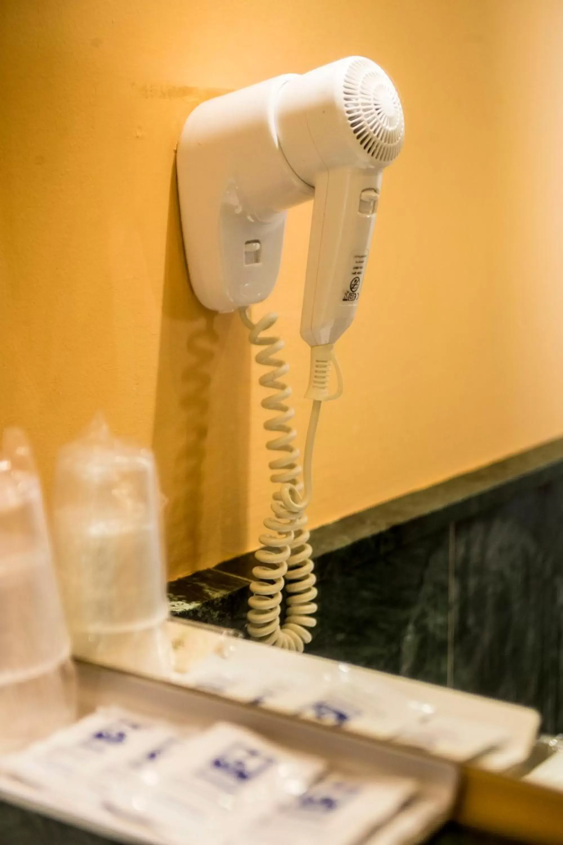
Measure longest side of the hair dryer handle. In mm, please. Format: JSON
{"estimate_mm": 132}
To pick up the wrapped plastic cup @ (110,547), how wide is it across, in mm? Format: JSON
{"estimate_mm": 68}
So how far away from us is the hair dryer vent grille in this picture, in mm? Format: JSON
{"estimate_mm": 803}
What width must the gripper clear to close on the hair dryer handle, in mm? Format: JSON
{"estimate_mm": 43}
